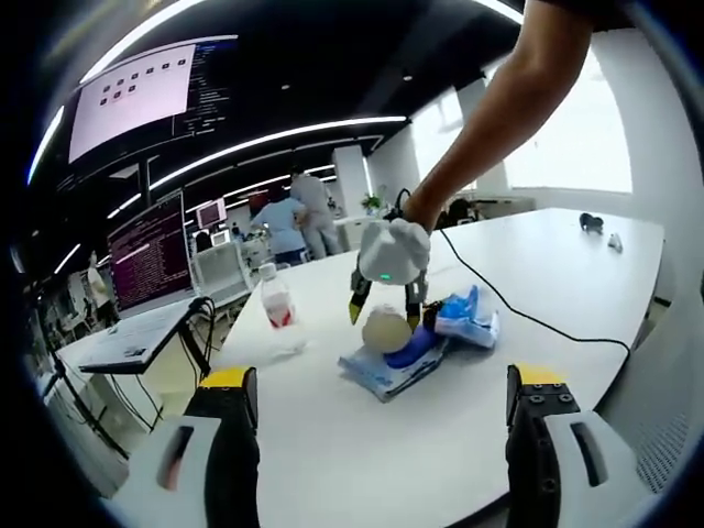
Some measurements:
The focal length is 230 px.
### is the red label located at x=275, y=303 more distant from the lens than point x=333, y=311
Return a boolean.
false

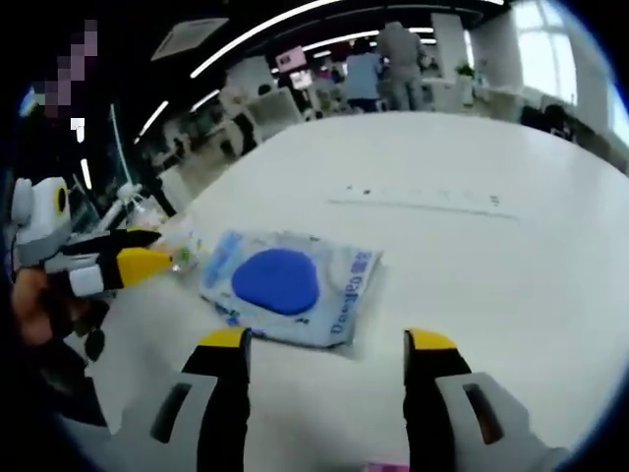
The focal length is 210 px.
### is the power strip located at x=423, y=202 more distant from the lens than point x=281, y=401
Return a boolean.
true

